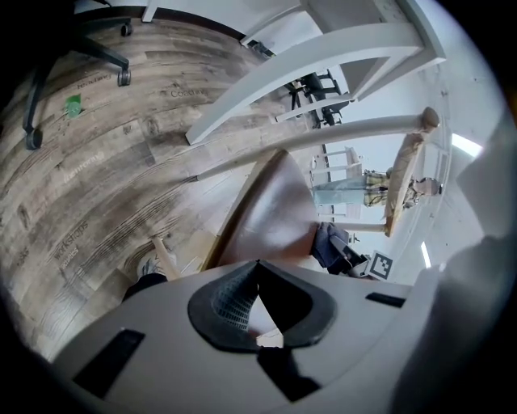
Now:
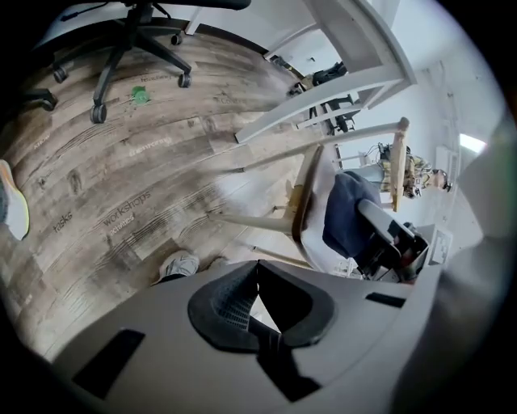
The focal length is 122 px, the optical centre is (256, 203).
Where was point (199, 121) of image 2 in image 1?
[138, 125]
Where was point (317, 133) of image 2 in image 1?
[301, 126]
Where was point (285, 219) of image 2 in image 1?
hidden
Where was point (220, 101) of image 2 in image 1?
[169, 95]
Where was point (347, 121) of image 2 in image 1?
[334, 115]
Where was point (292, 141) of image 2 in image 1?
[268, 136]
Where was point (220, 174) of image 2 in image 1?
[165, 188]
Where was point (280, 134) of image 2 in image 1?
[252, 129]
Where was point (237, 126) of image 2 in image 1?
[188, 123]
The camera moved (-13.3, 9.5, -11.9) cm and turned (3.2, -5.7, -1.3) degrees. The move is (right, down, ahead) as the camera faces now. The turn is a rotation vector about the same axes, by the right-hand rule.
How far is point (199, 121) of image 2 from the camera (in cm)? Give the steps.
Match in image 1: (138, 125)
Lens distortion: too large to triangulate
Depth by eye ~ 46.6 cm
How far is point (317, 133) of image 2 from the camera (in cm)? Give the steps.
Match in image 1: (301, 126)
Lens distortion: too large to triangulate
Depth by eye ~ 173.3 cm
